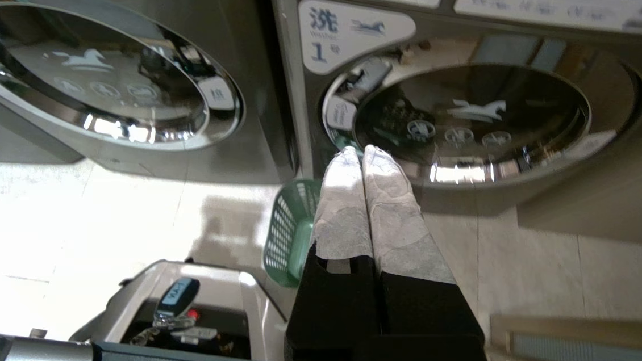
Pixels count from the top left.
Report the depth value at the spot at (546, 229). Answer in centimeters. 120.7 centimeters
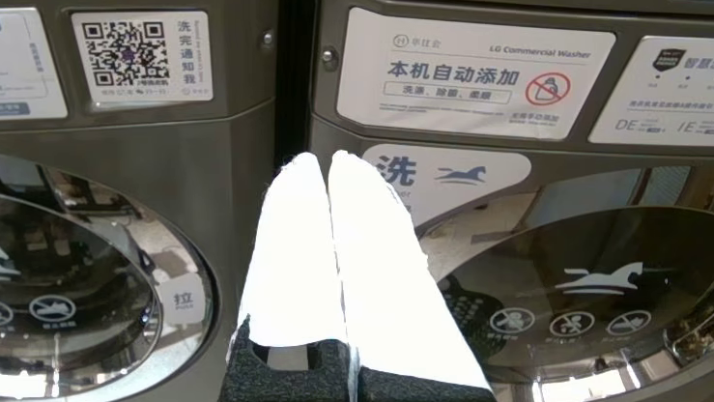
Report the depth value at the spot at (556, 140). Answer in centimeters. 56.0 centimeters
